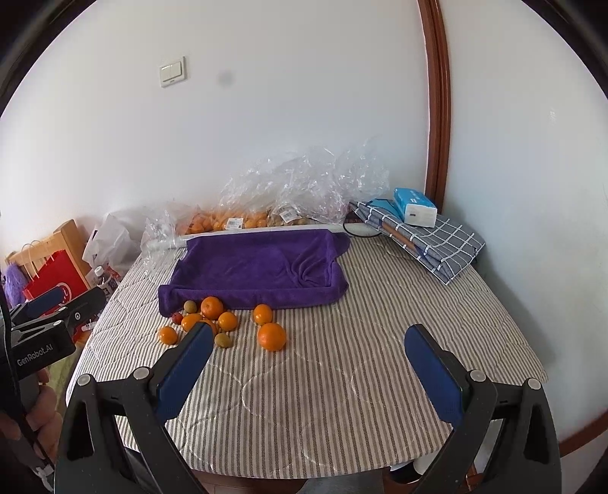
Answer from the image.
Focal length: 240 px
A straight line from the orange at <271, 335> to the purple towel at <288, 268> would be 18.2cm long.
